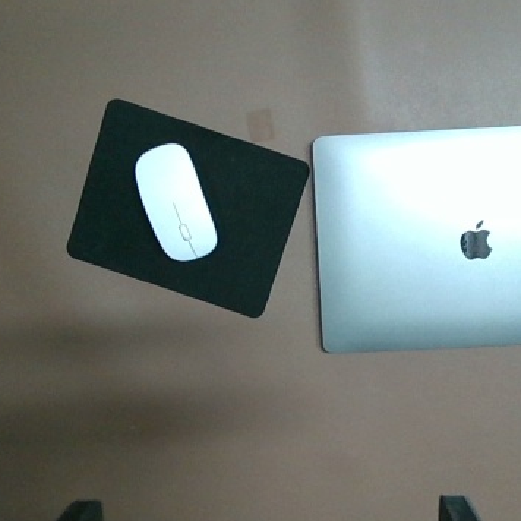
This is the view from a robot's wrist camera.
[request] Compared with the right side of the image, does the left side show more or less of the white mouse at x=167, y=180?
[reply] More.
[request] If the wrist camera were aimed at the white mouse at x=167, y=180, which way should it pan to aim at the silver-grey laptop at x=467, y=237, left or right?
[reply] Right.
[request] Suppose the right arm holds the white mouse at x=167, y=180 and the left arm holds the silver-grey laptop at x=467, y=237, each across its width. Which arm has its fingers farther apart, left arm or right arm?
[reply] Left arm.
[request] If an object sitting exactly at the photo's centre swapped places with the silver-grey laptop at x=467, y=237, which way would that object move, right or left?
[reply] Right.
[request] Lit by the same flash from equal distance, which of the white mouse at x=167, y=180 or the silver-grey laptop at x=467, y=237 would block more of the light?
[reply] The silver-grey laptop.
